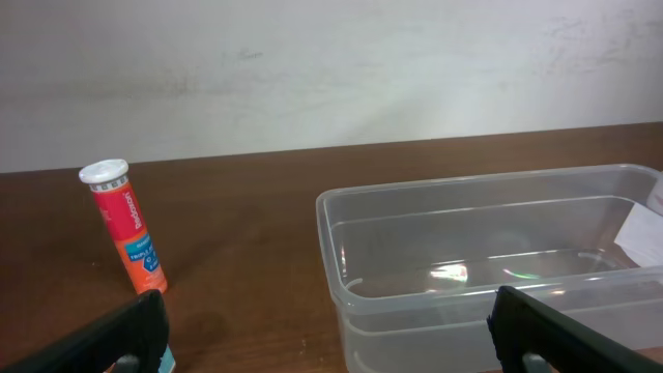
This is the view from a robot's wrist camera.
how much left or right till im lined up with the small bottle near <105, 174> The side offset from the fingertips to the small bottle near <105, 174> works out to 17.5 cm to the left.
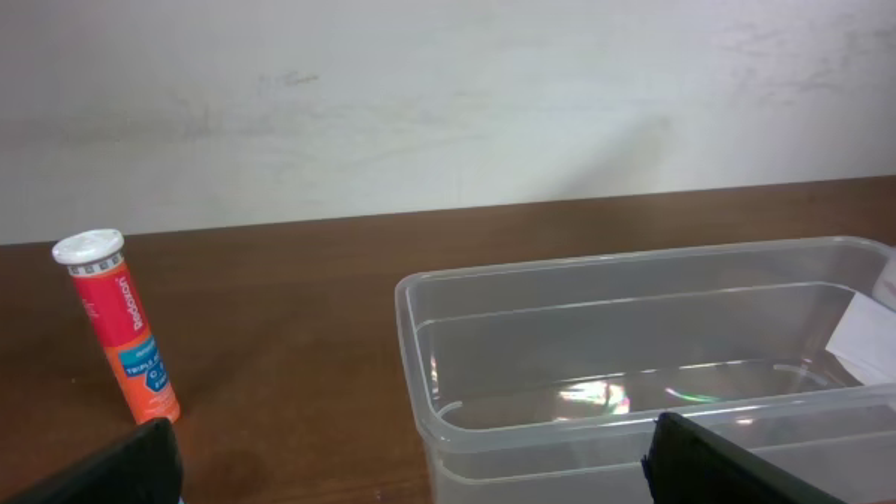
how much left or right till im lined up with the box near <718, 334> The side offset from the fingertips to the box near <718, 334> works out to 22.6 cm to the right.
